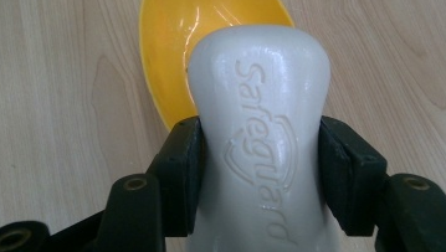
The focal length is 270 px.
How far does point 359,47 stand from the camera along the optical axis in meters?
0.190

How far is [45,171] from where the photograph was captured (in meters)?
0.168

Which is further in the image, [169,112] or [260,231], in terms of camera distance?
[169,112]

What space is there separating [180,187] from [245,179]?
0.68 inches

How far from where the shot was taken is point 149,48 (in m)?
0.137

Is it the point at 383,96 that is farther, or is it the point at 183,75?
the point at 383,96

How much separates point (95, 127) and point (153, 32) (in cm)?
7.4

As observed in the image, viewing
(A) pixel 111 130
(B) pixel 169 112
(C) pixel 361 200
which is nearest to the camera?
(C) pixel 361 200

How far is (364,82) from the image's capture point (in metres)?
0.185

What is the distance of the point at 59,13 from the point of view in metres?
0.191

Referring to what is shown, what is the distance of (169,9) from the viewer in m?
0.147

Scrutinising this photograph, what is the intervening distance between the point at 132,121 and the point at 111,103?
0.060 ft

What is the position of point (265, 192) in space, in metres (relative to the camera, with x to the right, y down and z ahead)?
(0.011, 0.017, 0.071)

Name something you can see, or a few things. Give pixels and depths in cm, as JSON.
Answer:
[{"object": "bowl", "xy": [192, 36], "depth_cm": 15.5}]

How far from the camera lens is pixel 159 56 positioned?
0.466 ft

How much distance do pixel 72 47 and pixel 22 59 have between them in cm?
3.2

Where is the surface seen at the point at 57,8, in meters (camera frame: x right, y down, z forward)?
(-0.114, -0.082, 0.191)

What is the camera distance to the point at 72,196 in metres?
0.165
